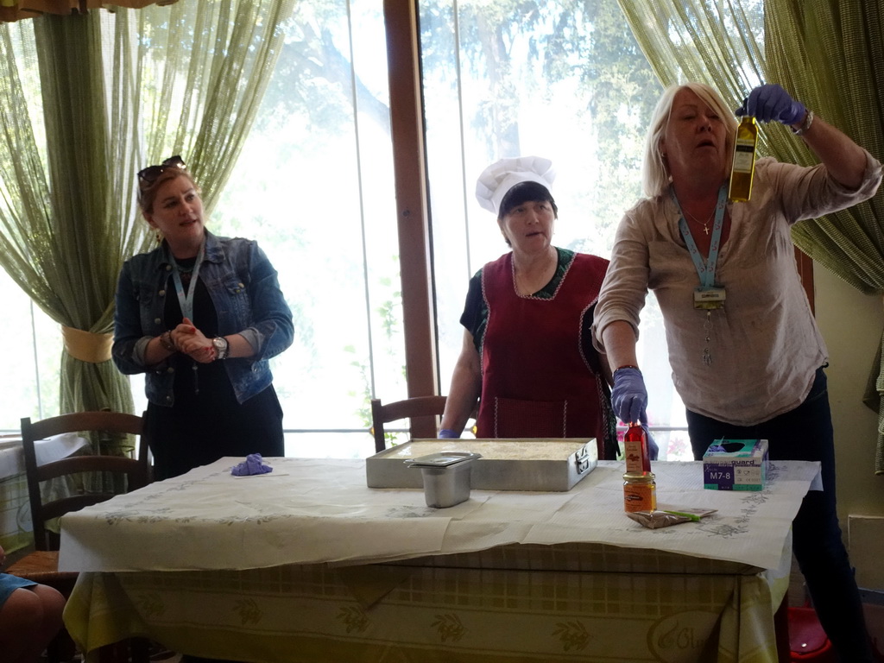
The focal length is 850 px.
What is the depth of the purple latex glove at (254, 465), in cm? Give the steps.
Edge pixels: (230, 472), (272, 468)
Real size ≈ 9.5 cm
Size in the image = √((272 - 230)² + (472 - 468)²) = 42 px
Depth = focal length · real size / size in the image = 850 · 9.5 / 42 = 192.3 cm
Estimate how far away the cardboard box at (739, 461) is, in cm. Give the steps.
Edge pixels: (702, 464), (767, 464)
Real size ≈ 11.5 cm
Size in the image = 767 - 702 = 65 px
Depth = focal length · real size / size in the image = 850 · 11.5 / 65 = 150.4 cm
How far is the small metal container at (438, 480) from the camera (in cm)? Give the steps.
Edge pixels: (405, 462), (472, 462)
Real size ≈ 11.8 cm
Size in the image = 472 - 405 = 67 px
Depth = focal length · real size / size in the image = 850 · 11.8 / 67 = 149.7 cm
